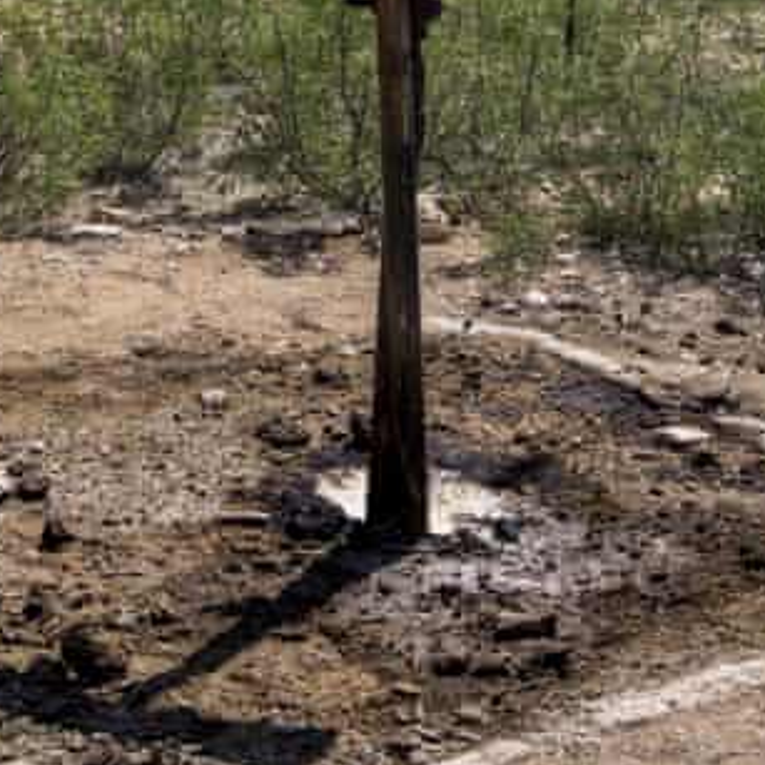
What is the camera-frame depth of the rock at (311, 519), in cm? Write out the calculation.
Edges: (279, 514), (352, 522)
True size parallel to the image plane ≈ 17.0 cm
Apparent size = √((352 − 279)² + (522 − 514)²) = 73 px
Focal length ≈ 1980 px
Depth = focal length × true size ÷ apparent size = 1980 × 17.0 ÷ 73 = 461.1 cm
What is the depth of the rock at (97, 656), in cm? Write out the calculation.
Edges: (57, 656), (127, 656)
True size parallel to the image plane ≈ 13.7 cm
Apparent size = 127 − 57 = 70 px
Depth = focal length × true size ÷ apparent size = 1980 × 13.7 ÷ 70 = 387.5 cm
